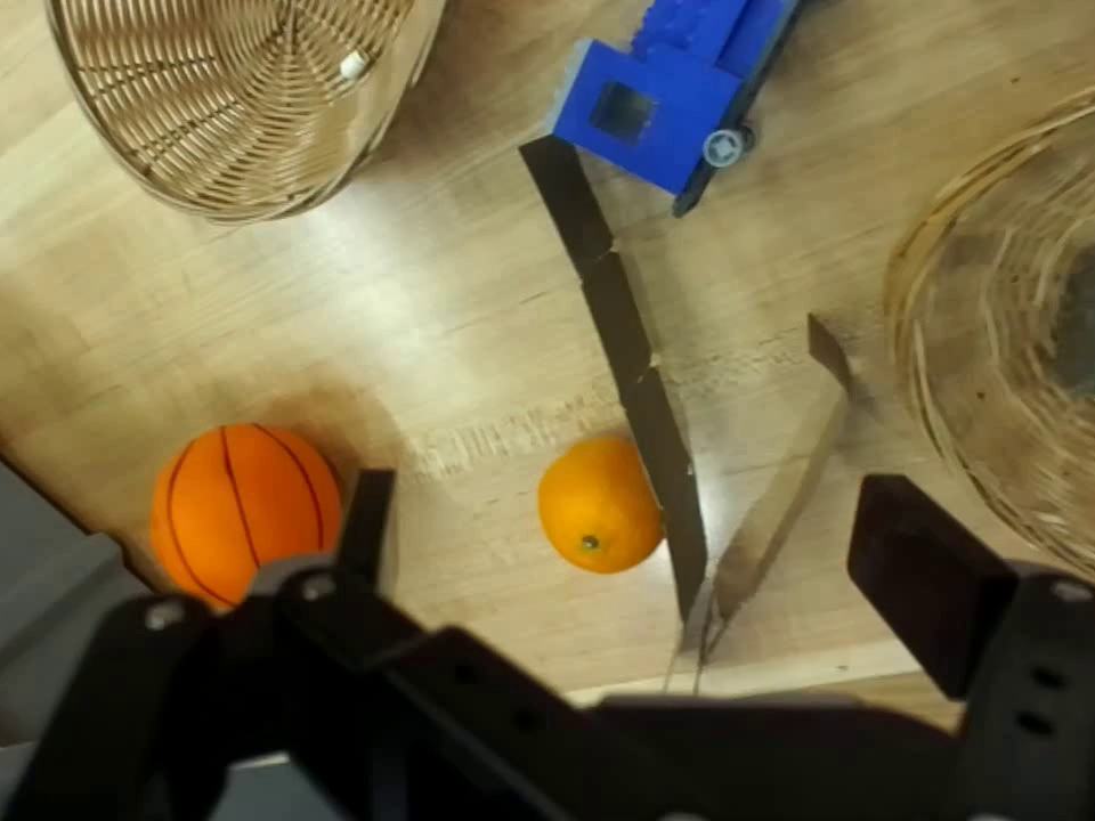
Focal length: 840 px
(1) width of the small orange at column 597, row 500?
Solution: About 4.6cm
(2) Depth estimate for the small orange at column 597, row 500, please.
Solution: About 32.9cm
